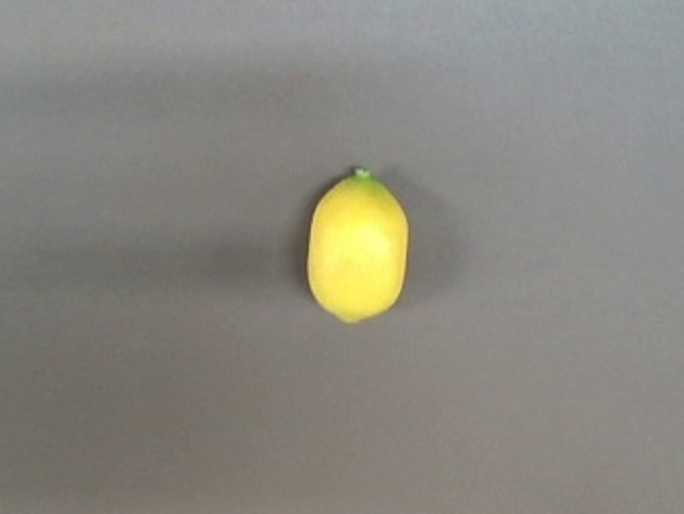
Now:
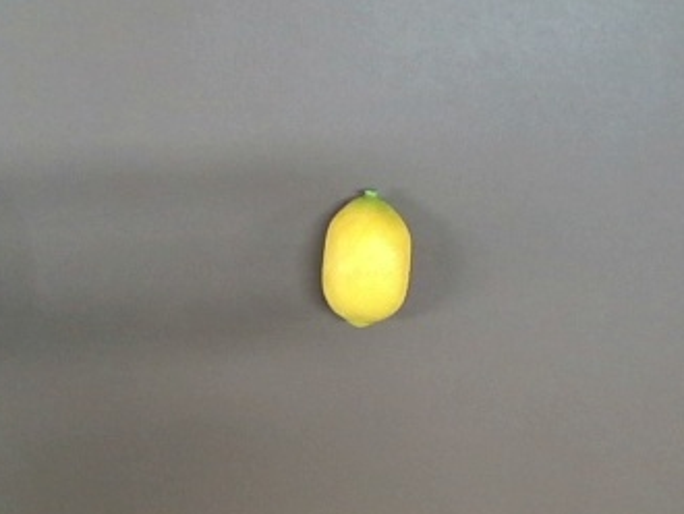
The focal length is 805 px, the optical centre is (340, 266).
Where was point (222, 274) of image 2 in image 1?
[198, 260]
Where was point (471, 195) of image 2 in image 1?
[476, 173]
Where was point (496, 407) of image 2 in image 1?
[501, 403]
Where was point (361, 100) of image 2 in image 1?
[352, 64]
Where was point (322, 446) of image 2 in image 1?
[311, 443]
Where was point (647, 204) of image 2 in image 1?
[676, 182]
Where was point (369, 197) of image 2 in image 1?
[361, 178]
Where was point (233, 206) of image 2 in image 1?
[208, 184]
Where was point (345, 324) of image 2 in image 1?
[334, 319]
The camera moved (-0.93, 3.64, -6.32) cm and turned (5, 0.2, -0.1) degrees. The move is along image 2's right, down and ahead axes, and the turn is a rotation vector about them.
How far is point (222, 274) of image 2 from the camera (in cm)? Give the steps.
In image 1: (198, 260)
Lens distortion: small
Without the rotation = (198, 260) rotated by (-5, -0.2, 0.1) degrees = (195, 330)
Shift in y = 330 - 274 = 56 px
Pixels from centre = 330 - 266 = 64 px
Depth = (focal length * move down - pixels from centre * move ahead) / shift = (805 * 3.64 - 64 * (-6.32)) / 56 = (2930.2 - (-404.48)) / 56 = 3334.68 / 56 = 59.5 cm
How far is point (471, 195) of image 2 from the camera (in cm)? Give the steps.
In image 1: (476, 173)
Lens distortion: small
Without the rotation = (476, 173) rotated by (-5, -0.2, 0.1) degrees = (472, 244)
Shift in y = 244 - 195 = 49 px
Pixels from centre = 244 - 266 = -22 px
Depth = (focal length * move down - pixels from centre * move ahead) / shift = (805 * 3.64 - (-22) * (-6.32)) / 49 = (2930.2 - 139.04) / 49 = 2791.16 / 49 = 57.0 cm
